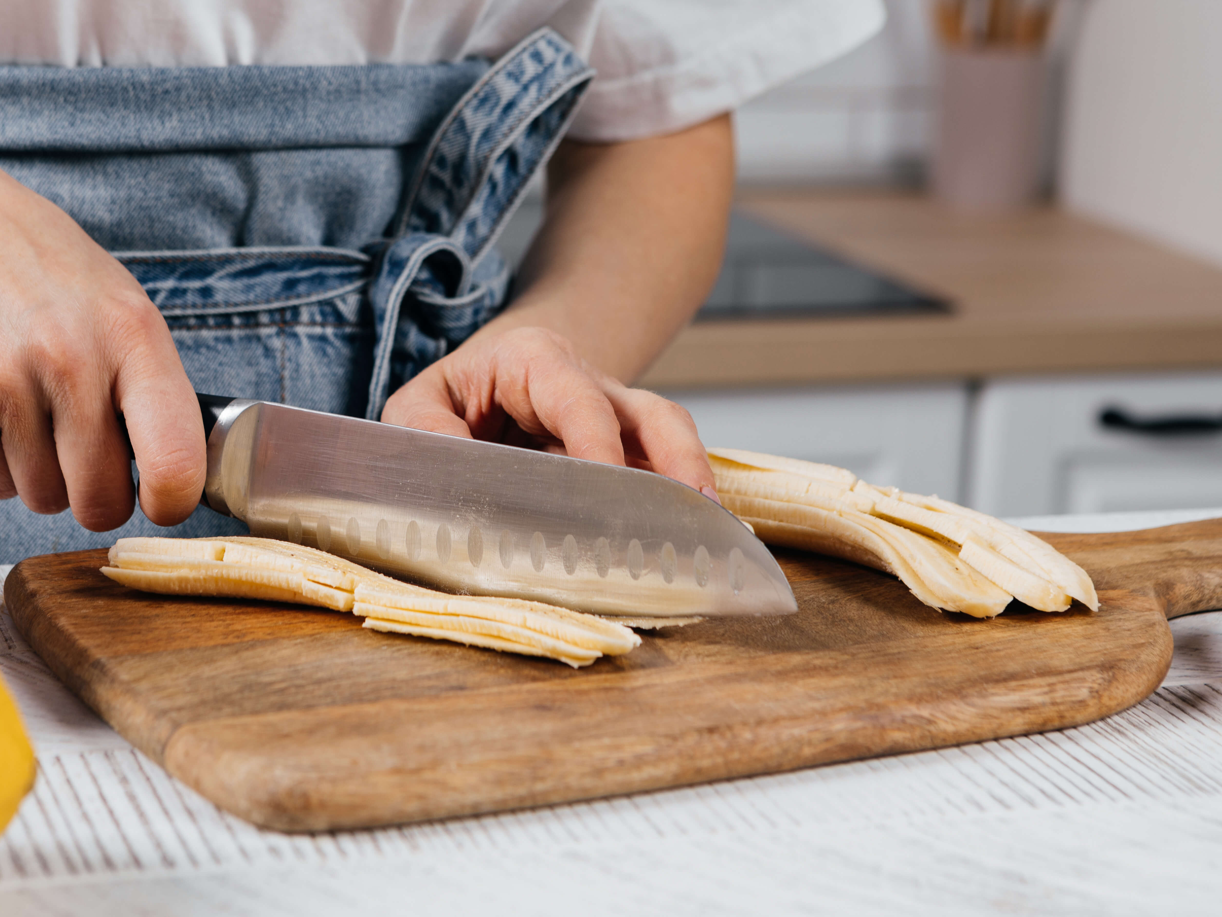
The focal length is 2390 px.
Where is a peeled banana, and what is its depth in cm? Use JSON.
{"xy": [359, 595], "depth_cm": 77.5}
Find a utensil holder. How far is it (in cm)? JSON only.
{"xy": [989, 128], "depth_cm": 183.2}
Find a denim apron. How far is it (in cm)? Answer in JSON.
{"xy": [221, 220], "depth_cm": 93.9}
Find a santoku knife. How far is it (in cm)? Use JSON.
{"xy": [474, 511], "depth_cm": 80.8}
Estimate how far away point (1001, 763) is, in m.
0.73
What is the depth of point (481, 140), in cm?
96.0
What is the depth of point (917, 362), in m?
1.42
